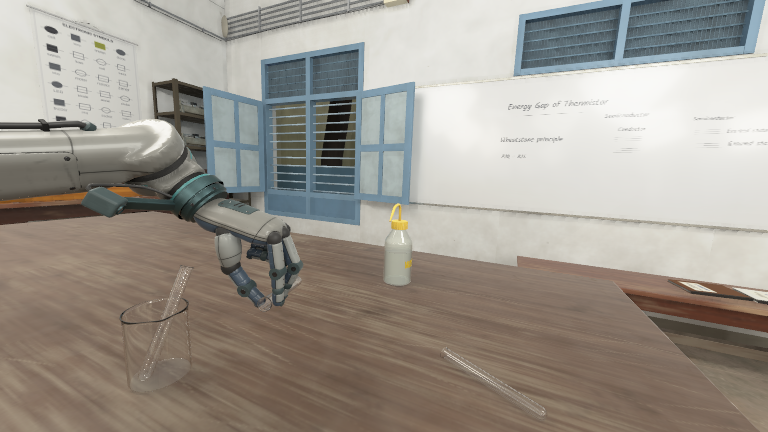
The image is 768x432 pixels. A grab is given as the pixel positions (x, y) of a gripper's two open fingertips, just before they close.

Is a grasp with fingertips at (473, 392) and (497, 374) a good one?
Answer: Yes

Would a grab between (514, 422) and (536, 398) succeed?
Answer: No

